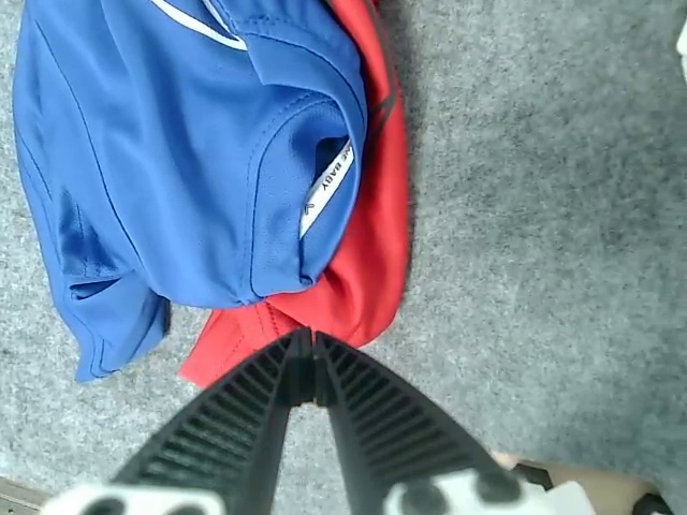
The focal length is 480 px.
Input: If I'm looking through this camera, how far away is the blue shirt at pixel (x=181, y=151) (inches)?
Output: 7.3 inches
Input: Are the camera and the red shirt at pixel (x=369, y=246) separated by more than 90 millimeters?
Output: Yes
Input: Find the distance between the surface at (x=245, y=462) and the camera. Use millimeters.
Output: 84 millimeters
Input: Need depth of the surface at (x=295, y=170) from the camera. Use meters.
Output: 0.184 meters
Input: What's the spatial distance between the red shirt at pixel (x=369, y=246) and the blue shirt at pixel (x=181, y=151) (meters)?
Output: 0.084 meters
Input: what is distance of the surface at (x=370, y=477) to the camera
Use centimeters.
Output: 8.1 centimeters
